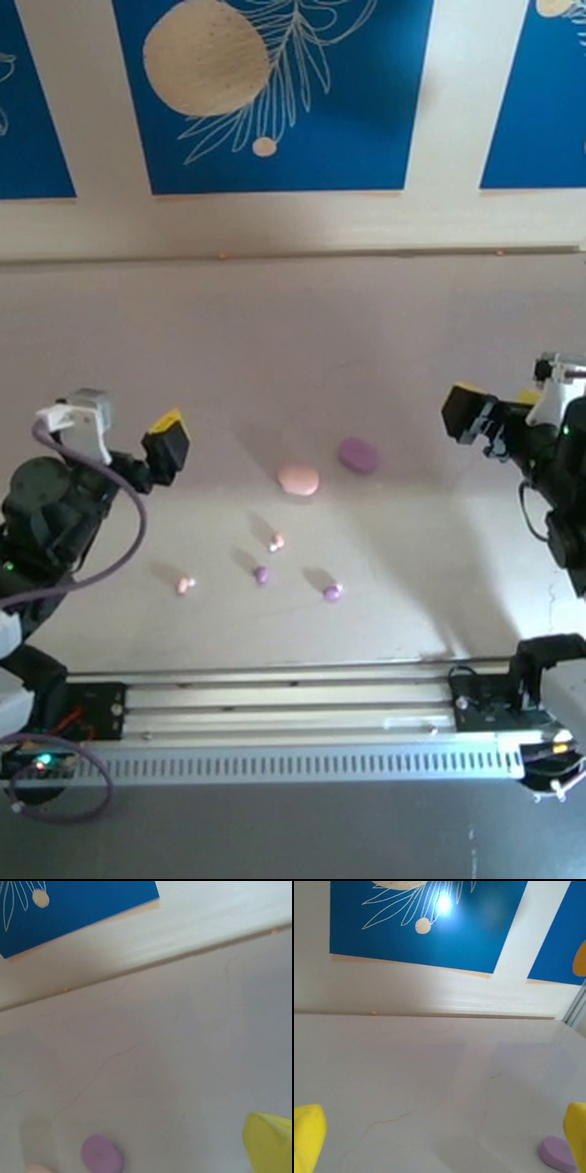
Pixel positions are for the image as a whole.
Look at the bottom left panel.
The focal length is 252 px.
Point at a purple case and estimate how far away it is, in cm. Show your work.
Location: (101, 1157)
Edges: (89, 1170), (114, 1145)
Size in pixels = √((114 − 89)² + (1170 − 1145)²) = 35 px
Real size ≈ 4.3 cm
Distance = focal length × real size / size in pixels = 252 × 4.3 / 35 = 31.0 cm
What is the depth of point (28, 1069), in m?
0.528
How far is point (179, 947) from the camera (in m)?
0.550
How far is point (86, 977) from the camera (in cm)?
65.0
